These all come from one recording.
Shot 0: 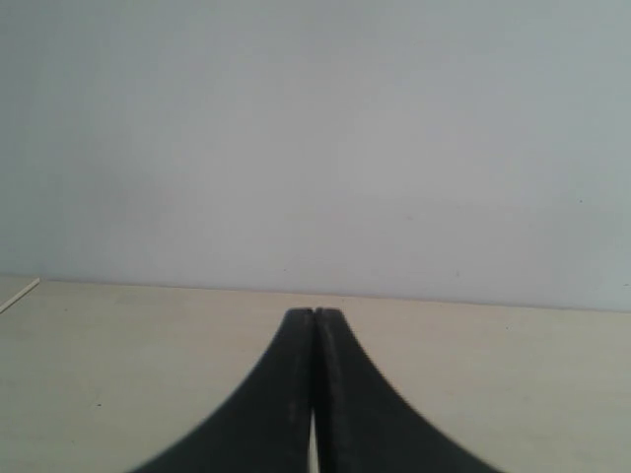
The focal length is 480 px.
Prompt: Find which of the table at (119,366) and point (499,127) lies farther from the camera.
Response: I'd go with point (499,127).

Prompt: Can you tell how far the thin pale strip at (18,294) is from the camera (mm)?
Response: Depth: 667 mm.

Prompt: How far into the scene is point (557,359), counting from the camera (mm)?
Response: 578 mm or so.

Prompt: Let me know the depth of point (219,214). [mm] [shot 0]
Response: Estimated at 670 mm.

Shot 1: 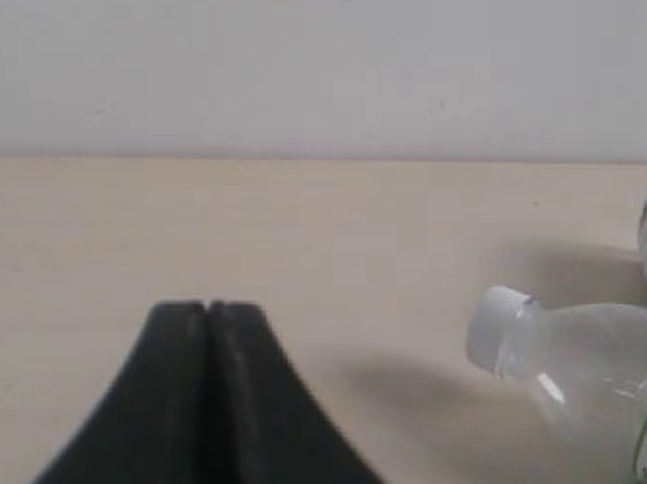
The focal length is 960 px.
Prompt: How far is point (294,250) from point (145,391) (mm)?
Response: Around 503 mm.

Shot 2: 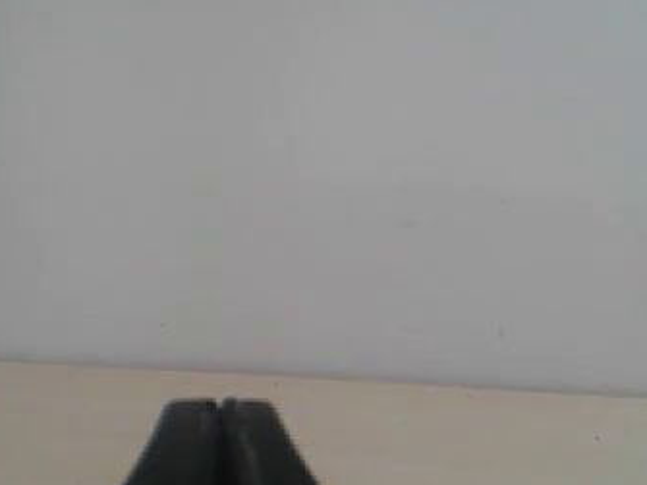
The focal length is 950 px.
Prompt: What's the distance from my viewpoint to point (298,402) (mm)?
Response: It's roughly 677 mm from the lens.

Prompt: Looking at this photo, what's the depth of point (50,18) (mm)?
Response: 595 mm.

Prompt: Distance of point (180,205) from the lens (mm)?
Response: I'd say 657 mm.

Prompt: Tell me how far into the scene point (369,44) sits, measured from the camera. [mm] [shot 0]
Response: About 578 mm from the camera.

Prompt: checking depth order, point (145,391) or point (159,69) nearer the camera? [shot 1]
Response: point (145,391)

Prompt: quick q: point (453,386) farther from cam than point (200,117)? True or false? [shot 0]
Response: false

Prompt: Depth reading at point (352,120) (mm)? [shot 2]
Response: Maybe 642 mm.

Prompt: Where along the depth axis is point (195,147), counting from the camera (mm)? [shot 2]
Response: Roughly 640 mm.

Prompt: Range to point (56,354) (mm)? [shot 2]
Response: Point (56,354) sits about 700 mm away.

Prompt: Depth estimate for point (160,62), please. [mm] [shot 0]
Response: Somewhere near 592 mm.

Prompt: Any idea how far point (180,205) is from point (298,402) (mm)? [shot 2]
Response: About 162 mm.

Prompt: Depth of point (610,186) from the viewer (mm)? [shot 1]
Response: 713 mm, roughly.

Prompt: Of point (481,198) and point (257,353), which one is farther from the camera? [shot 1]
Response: It would be point (481,198).

